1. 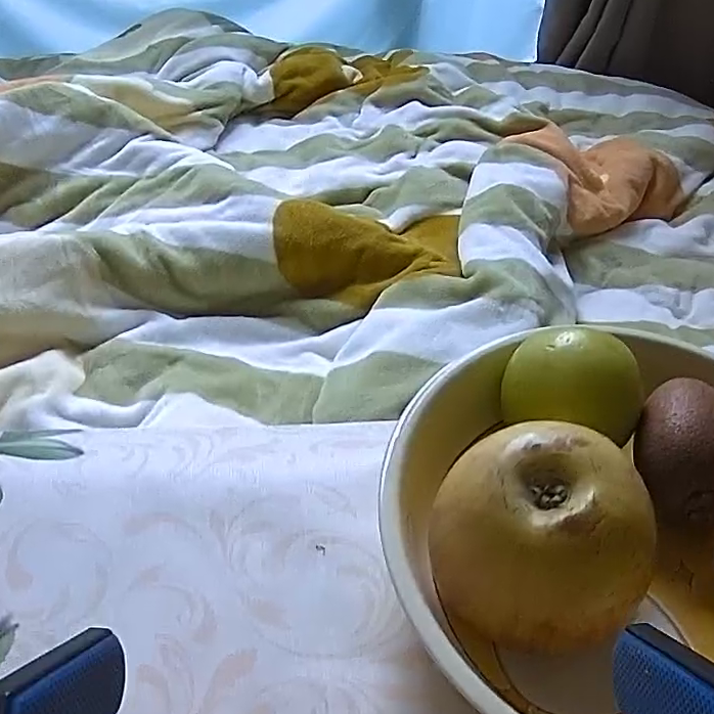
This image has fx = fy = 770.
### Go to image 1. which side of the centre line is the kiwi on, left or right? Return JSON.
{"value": "right"}

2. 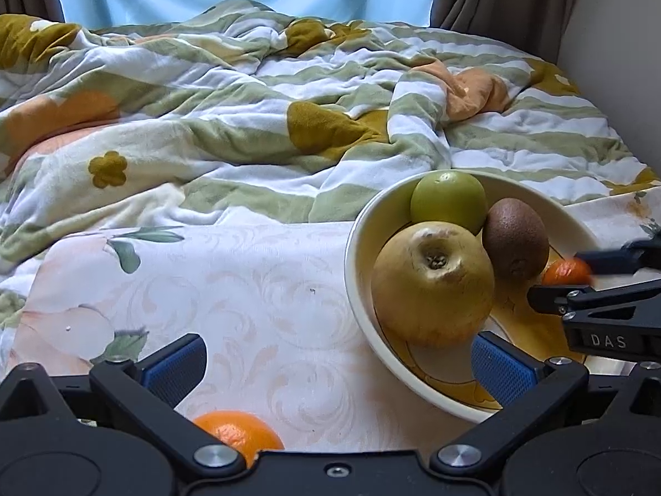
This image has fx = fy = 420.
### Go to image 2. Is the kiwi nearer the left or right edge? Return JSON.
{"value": "right"}

